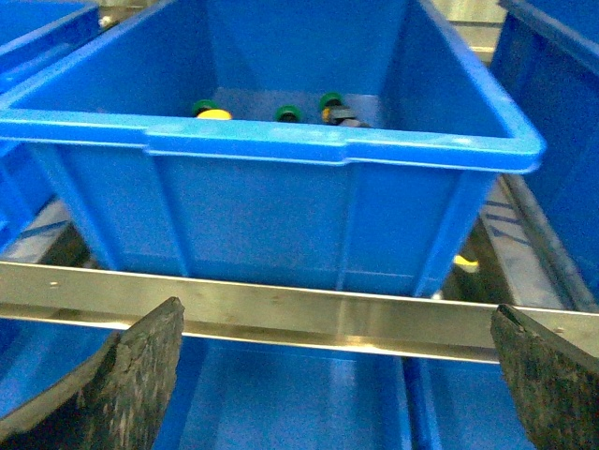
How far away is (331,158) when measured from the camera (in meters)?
0.206

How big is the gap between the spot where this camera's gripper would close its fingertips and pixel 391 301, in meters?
0.180

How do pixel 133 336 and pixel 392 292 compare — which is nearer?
pixel 133 336

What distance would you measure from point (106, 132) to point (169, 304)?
0.165m

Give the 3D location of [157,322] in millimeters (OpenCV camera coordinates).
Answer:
(-33, 21, 85)

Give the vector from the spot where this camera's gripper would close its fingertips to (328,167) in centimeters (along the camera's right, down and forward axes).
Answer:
(0.8, -5.9, 12.4)

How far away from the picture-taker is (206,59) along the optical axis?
1.938ft

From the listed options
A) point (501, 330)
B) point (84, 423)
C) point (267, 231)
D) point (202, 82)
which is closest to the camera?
point (84, 423)

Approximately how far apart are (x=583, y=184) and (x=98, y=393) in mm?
440

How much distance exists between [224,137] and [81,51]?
0.209 m

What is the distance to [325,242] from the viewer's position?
278 millimetres

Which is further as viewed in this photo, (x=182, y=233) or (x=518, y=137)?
(x=182, y=233)

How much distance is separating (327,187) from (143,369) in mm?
177

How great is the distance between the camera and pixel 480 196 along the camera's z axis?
0.233 meters

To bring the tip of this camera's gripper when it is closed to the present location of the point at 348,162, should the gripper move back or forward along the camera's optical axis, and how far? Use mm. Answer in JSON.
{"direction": "forward", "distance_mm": 108}

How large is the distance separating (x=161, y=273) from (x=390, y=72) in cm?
47.3

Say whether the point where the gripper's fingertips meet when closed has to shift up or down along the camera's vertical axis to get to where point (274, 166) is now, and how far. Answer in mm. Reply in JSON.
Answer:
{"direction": "up", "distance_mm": 60}

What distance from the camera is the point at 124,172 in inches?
9.80

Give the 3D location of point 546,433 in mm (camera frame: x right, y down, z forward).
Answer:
(54, 45, 82)

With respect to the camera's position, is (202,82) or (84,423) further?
(202,82)

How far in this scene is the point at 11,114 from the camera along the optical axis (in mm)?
225

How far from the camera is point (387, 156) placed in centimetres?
20.7

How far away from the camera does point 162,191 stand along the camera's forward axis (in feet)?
0.821

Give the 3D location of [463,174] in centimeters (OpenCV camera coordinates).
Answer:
(9.8, -3.3, 22.2)

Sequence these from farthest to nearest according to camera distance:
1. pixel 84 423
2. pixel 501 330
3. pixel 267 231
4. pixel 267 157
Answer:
pixel 267 231 > pixel 267 157 > pixel 501 330 > pixel 84 423

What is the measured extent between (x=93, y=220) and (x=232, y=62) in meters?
0.443

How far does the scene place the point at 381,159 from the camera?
20.8 cm
